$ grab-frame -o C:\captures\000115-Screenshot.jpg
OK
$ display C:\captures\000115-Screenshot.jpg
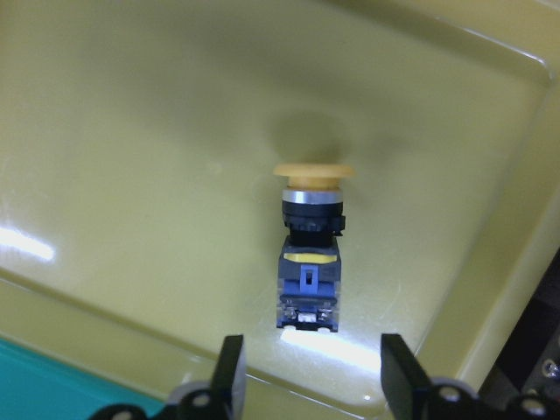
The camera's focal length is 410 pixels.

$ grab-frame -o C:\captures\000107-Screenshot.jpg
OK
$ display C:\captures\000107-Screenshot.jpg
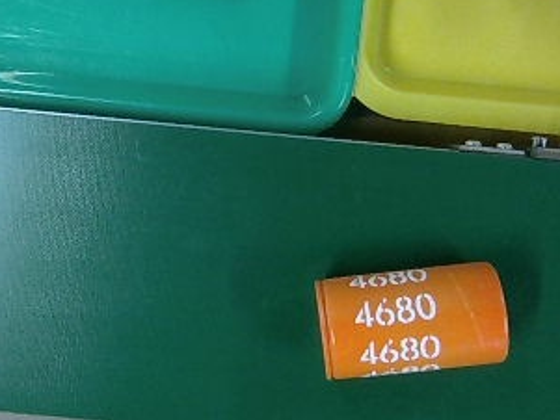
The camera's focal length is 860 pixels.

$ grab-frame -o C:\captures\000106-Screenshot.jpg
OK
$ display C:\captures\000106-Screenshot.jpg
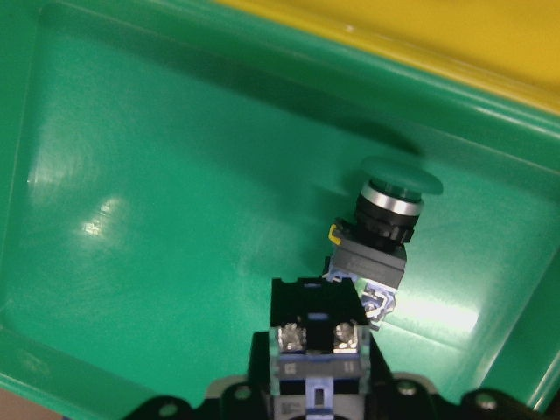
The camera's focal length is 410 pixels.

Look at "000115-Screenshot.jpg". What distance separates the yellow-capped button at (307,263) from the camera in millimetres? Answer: 191
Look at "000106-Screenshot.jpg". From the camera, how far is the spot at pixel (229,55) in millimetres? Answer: 203
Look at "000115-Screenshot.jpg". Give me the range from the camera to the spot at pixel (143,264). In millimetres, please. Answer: 232
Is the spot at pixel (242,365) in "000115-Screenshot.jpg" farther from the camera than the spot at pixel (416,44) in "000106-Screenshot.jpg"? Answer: no
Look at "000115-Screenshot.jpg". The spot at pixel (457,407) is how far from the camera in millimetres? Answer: 104
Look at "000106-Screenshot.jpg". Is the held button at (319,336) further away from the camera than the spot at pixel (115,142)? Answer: no
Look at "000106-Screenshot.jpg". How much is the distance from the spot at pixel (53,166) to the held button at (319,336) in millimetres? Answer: 196
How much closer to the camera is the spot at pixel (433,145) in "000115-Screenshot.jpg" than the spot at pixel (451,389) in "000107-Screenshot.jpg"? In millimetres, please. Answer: 217
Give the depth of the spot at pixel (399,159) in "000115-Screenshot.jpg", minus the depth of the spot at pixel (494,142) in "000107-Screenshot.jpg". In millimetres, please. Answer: -270
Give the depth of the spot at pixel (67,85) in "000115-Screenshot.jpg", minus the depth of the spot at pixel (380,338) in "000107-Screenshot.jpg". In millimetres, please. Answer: -181
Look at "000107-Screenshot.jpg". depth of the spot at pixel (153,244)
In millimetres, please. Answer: 417
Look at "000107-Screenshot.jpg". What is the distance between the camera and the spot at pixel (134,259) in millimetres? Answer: 417
